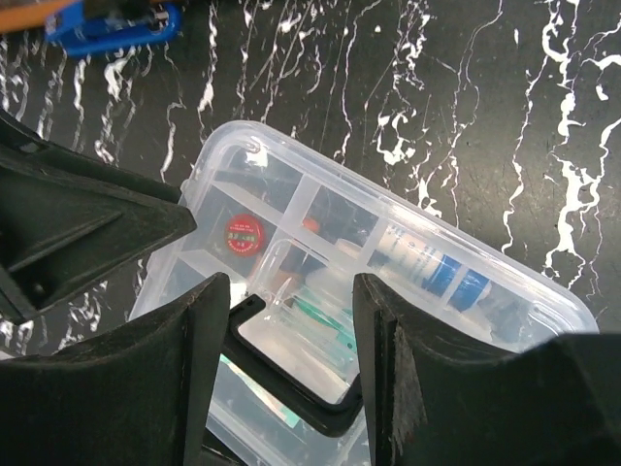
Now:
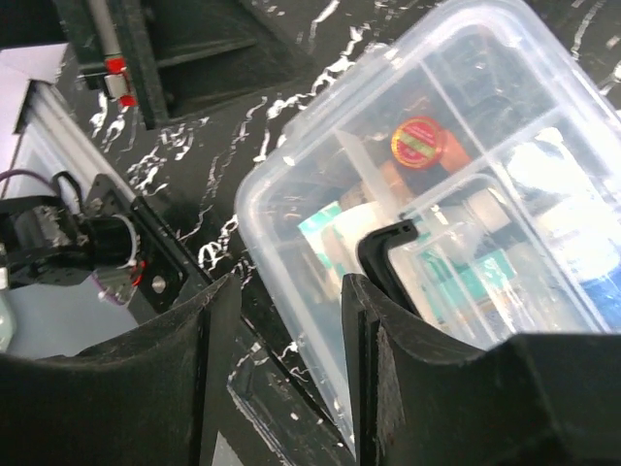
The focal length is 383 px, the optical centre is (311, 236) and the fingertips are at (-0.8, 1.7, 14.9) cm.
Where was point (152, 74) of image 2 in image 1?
[5, 280]
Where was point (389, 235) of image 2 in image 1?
[236, 314]
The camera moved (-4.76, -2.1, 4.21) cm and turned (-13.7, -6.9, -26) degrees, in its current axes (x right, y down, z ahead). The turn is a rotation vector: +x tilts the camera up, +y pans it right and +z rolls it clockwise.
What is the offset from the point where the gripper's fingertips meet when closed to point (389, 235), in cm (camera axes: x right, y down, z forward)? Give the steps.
In image 1: (236, 314)
Lens distortion: small
With the camera's turn undone = (236, 314) rotated by (13.7, 6.9, 26) degrees = (277, 194)
Disparity in x = 277 - 389 = -112 px
Pixels from centre = 277 - 311 = -34 px
Depth = (focal length * move right - pixels from centre * move ahead) / disparity = (383 * (-4.76) - (-34) * 4.21) / (-112) = (-1823.08 - (-143.14)) / (-112) = -1679.94 / (-112) = 15.0 cm
Right of the camera = (x - centre x) * depth / focal length = (389 - 311) * 15.0 / 383 = 3.1 cm
Down from the camera = (y - centre y) * depth / focal length = (235 - 236) * 15.0 / 383 = 0.0 cm
Offset = (right, down, depth) - fingertips = (3.1, 0.0, 15.0) - (-0.8, 1.7, 14.9) = (3.9, -1.7, 0.1) cm
Between the fingers? maybe
